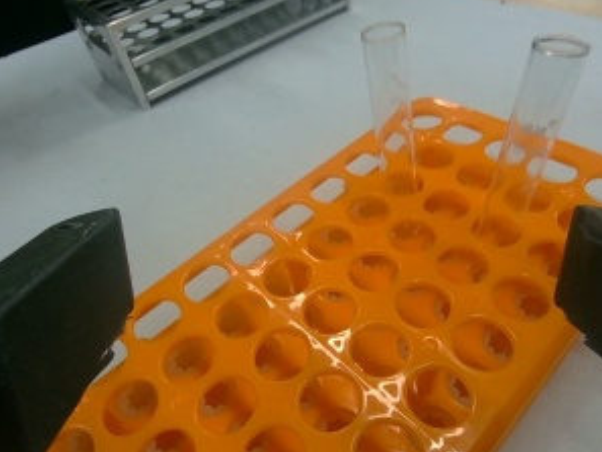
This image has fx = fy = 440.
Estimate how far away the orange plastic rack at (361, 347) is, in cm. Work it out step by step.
Real span ≈ 12.1 cm
Opposite edges: (223, 237), (506, 431)
Span in the image = sqrt((506 - 223)^2 + (431 - 237)^2) = 343 px
Distance = focal length * real span / span in the image = 440 * 12.1 / 343 = 15.5 cm
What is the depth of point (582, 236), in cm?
8.0
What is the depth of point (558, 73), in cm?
12.2
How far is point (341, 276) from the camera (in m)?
0.161
